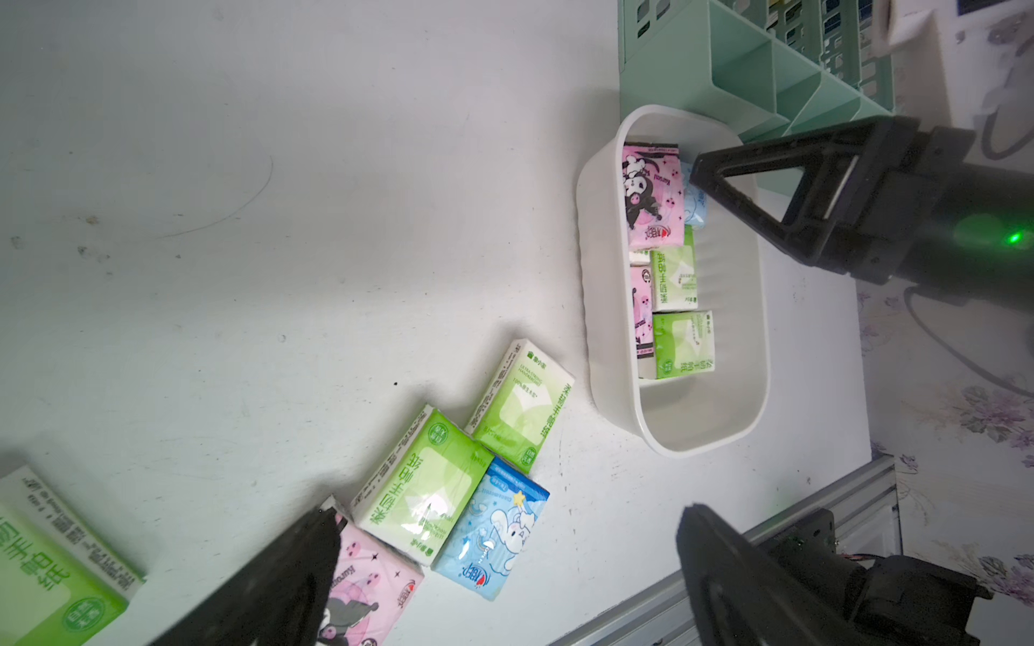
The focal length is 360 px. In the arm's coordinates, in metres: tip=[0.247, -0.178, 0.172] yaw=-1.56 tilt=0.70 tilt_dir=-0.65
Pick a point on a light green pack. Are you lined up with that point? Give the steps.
Light green pack: at (511, 422)
Going straight down, the gripper lands at: (397, 415)
Gap right in the picture ≈ 0.070 m
Gap up in the picture ≈ -0.006 m
Picture right, in the arm's axes = (cos(yaw), sin(yaw)) = (cos(-1.56), sin(-1.56)) = (0.011, -1.000)
Picture up, in the arm's axes = (-sin(yaw), cos(yaw)) = (1.000, 0.011)
Move = gap right * picture right + gap up * picture up = 0.070 * (0.011, -1.000) + (-0.006) * (1.000, 0.011) = (-0.005, -0.070) m
Goal = tip + move = (0.247, -0.178) + (-0.005, -0.070) = (0.242, -0.248) m
Length of the move = sqrt((-0.005)^2 + (-0.070)^2) = 0.070 m
Lined up (within 0.02 m)? 0.070 >= 0.02, so no
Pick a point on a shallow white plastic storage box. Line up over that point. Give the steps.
Shallow white plastic storage box: at (691, 400)
Going straight down, the gripper lands at: (397, 415)
Gap right in the picture ≈ 0.274 m
Gap up in the picture ≈ -0.009 m, ignoring height (the point only appears above the landing spot because of the viewpoint)
Picture right, in the arm's axes = (cos(yaw), sin(yaw)) = (cos(-1.56), sin(-1.56)) = (0.011, -1.000)
Picture up, in the arm's axes = (-sin(yaw), cos(yaw)) = (1.000, 0.011)
Move = gap right * picture right + gap up * picture up = 0.274 * (0.011, -1.000) + (-0.009) * (1.000, 0.011) = (-0.006, -0.274) m
Goal = tip + move = (0.247, -0.178) + (-0.006, -0.274) = (0.241, -0.452) m
Length of the move = sqrt((-0.006)^2 + (-0.274)^2) = 0.274 m
Lined up before moving (within 0.02 m)? 0.274 >= 0.02, so no
